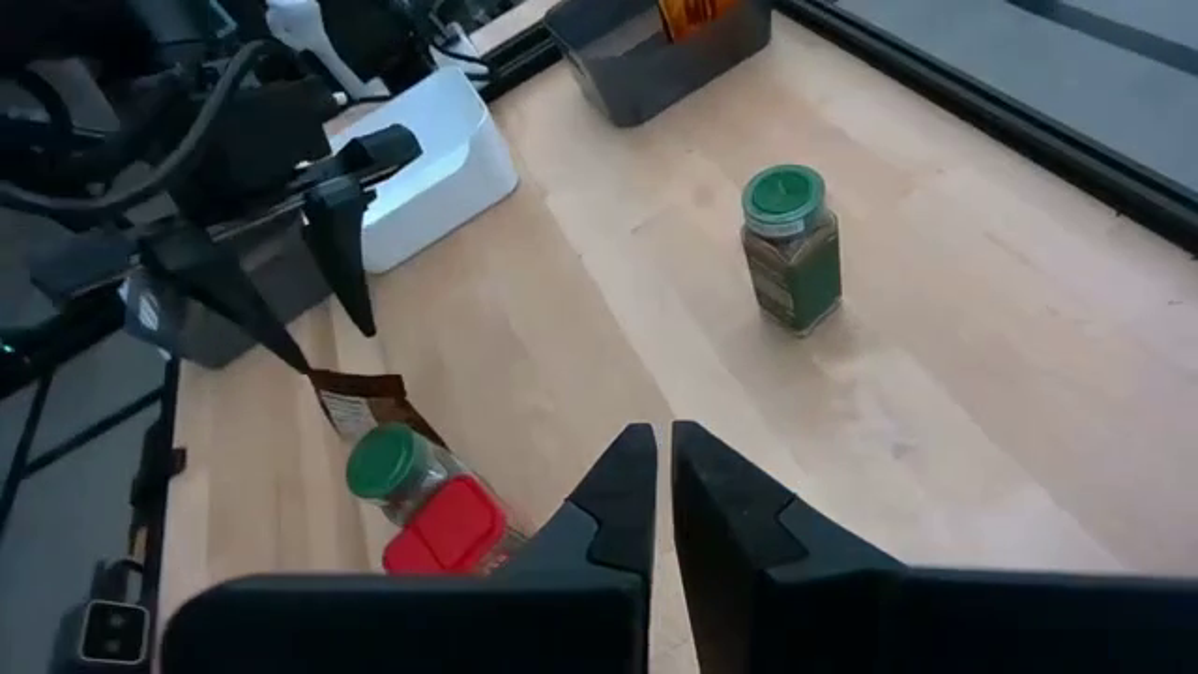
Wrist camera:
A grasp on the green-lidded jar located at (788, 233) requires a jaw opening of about 5 cm.
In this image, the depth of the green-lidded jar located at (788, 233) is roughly 32 cm.
